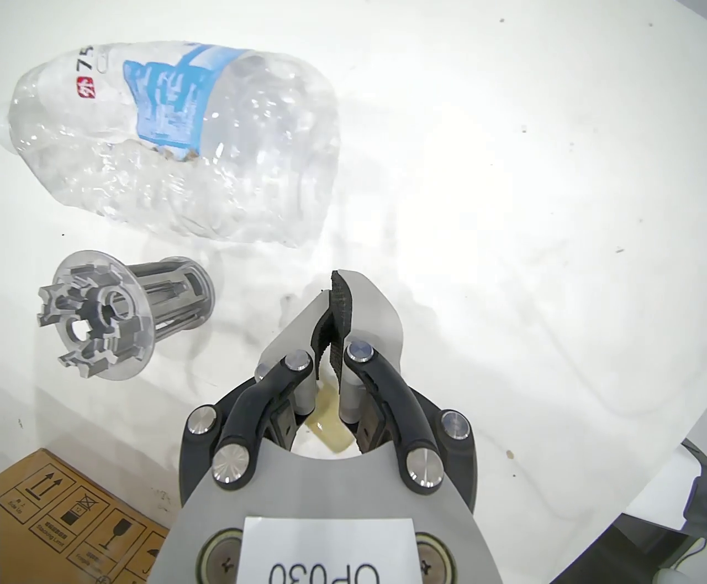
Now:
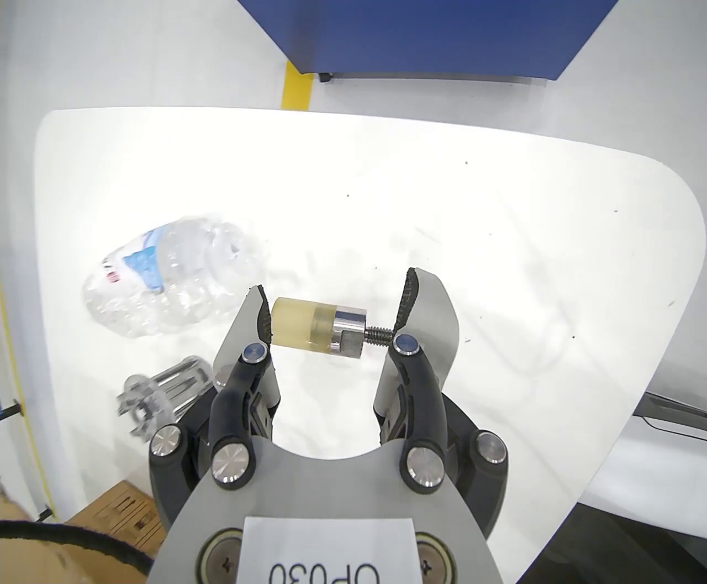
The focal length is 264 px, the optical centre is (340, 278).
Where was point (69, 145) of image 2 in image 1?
out of view
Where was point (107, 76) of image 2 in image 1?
out of view
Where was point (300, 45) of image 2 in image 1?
out of view
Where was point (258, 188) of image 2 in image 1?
out of view
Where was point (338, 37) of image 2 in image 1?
out of view
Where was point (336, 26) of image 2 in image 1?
out of view
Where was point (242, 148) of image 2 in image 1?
out of view
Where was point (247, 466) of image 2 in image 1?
on the gripper
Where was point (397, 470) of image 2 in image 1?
on the gripper
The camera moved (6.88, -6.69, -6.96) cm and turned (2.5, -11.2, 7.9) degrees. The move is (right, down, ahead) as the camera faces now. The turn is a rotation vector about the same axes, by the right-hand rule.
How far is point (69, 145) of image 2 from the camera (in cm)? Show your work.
Match in image 1: out of view, so can't triangulate
Depth ≈ 26.0 cm
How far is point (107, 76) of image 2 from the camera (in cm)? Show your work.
Match in image 1: out of view, so can't triangulate
Depth ≈ 106.0 cm
